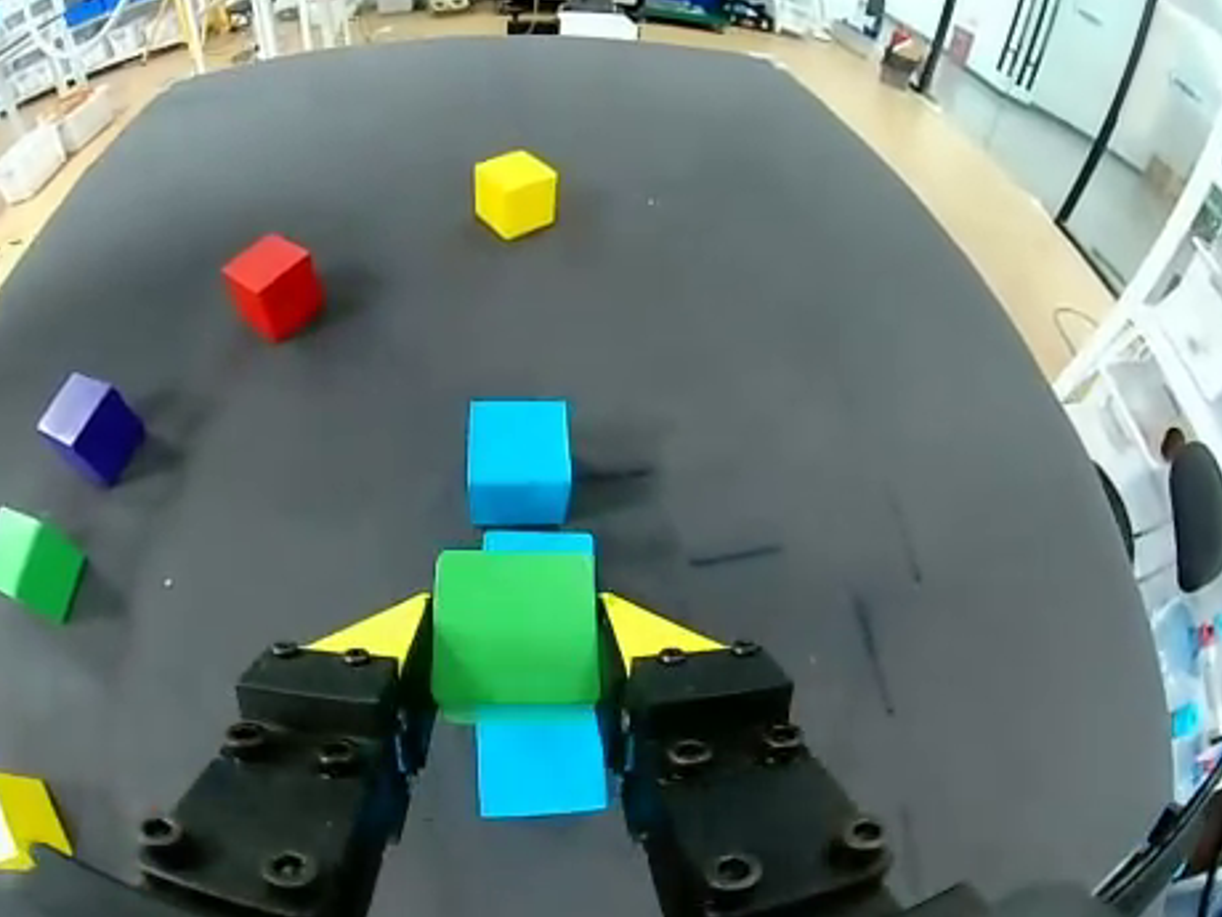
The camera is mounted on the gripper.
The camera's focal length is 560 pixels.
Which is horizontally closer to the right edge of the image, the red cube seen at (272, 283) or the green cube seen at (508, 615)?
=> the green cube
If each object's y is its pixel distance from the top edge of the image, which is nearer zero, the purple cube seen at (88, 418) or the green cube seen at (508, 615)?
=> the purple cube
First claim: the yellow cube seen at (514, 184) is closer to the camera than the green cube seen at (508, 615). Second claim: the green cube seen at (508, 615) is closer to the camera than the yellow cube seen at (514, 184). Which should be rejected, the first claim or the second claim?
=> the first claim
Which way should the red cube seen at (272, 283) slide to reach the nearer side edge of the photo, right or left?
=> left
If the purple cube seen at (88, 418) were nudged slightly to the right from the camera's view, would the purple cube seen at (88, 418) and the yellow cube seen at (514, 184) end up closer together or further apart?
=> closer together
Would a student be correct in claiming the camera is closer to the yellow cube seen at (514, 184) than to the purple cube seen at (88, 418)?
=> no
